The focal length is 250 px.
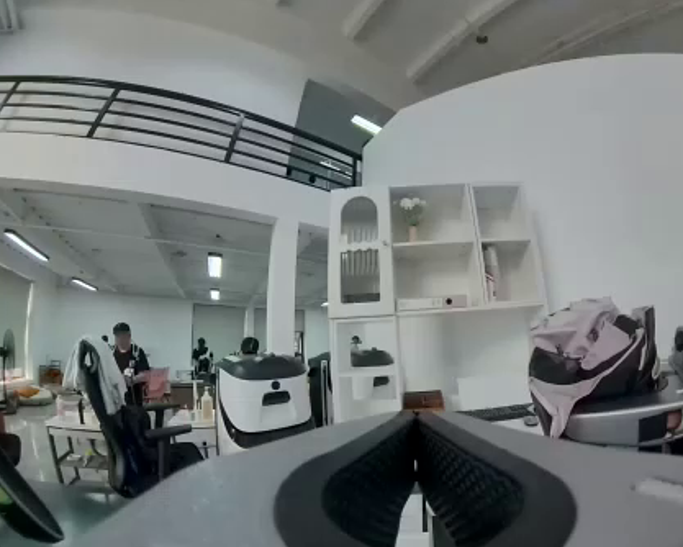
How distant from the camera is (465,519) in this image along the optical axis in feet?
0.18

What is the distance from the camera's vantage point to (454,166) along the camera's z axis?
5.212 ft

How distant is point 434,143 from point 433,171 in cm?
29.9

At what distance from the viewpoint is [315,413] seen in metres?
1.93

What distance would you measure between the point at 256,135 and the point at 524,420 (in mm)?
3477

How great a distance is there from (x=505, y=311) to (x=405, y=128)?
2126 millimetres

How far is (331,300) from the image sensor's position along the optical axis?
1.13 metres

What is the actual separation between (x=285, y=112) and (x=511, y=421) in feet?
12.63

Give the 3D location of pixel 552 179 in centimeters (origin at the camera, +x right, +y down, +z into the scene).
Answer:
(102.1, -51.1, 91.6)

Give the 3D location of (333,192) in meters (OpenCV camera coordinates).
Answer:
(-0.050, -0.414, 1.270)

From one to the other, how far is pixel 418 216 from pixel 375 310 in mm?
535

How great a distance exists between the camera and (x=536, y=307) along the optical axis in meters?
0.93

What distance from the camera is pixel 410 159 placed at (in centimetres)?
212.9

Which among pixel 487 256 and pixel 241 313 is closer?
pixel 487 256

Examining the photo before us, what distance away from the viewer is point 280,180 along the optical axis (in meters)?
2.57

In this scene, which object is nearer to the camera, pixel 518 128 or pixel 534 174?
pixel 534 174

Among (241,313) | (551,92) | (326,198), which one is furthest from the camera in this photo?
(241,313)

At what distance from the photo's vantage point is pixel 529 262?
3.167ft

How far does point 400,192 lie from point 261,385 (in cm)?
130.4

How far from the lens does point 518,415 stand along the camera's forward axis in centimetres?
77.8

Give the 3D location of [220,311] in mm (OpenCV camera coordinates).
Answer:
(-2816, 841, 5680)

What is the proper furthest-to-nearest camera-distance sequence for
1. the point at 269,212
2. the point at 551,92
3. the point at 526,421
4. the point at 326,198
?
the point at 326,198 → the point at 269,212 → the point at 551,92 → the point at 526,421

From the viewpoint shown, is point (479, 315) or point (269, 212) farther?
point (269, 212)
